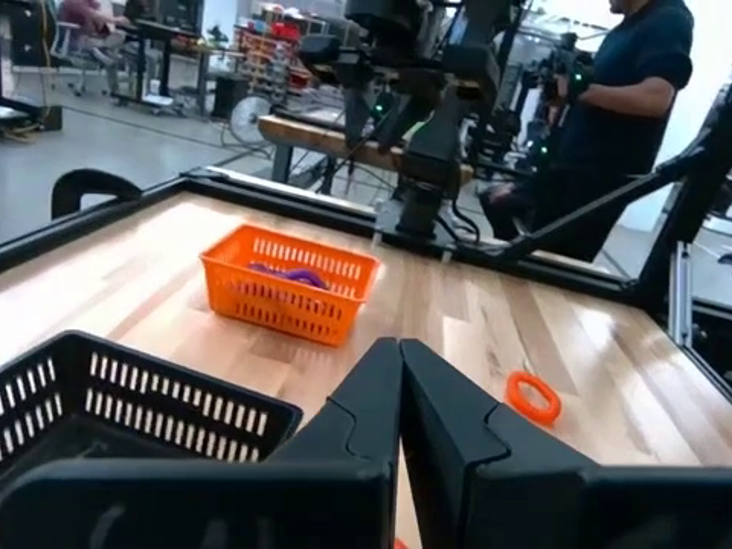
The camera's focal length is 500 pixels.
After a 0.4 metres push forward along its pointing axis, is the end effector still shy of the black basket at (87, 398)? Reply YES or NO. NO
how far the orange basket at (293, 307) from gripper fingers approx 13.2 inches
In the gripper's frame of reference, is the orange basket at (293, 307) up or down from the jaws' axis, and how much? 4.6 inches down
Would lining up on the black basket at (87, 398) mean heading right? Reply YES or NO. NO
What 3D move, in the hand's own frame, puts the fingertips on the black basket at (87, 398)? 7.1 inches left, 4.7 inches down, 6.5 inches forward
